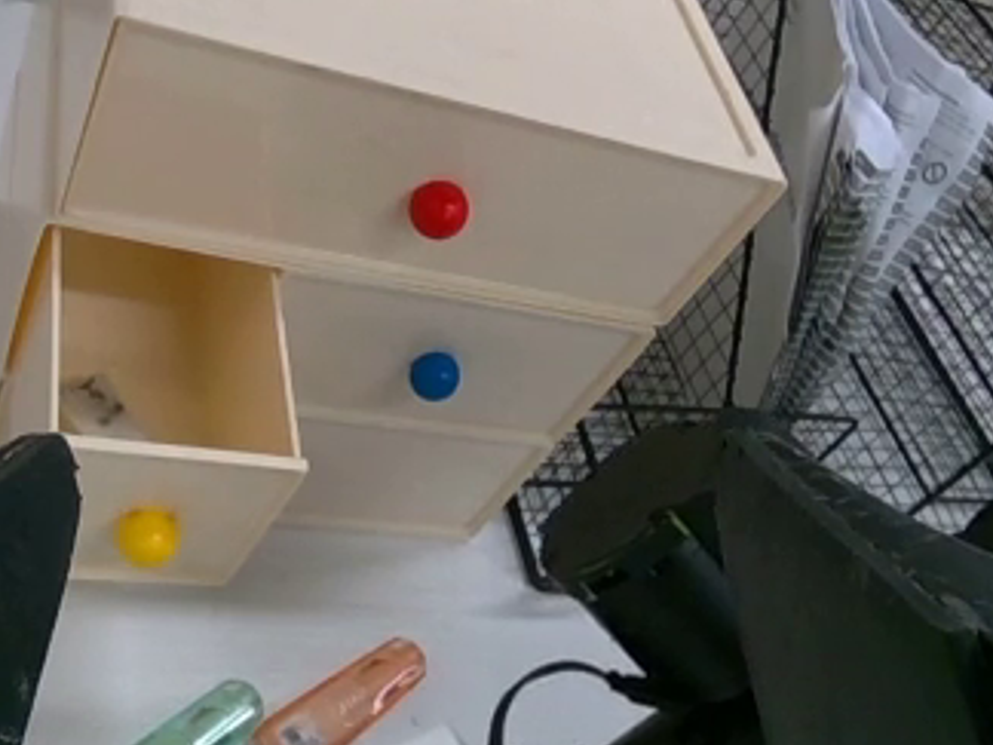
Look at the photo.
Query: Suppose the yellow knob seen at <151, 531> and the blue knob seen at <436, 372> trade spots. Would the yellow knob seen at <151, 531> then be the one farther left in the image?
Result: no
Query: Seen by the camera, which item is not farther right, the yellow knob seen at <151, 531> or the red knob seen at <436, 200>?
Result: the yellow knob
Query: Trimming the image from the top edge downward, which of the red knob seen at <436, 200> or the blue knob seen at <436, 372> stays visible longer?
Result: the blue knob
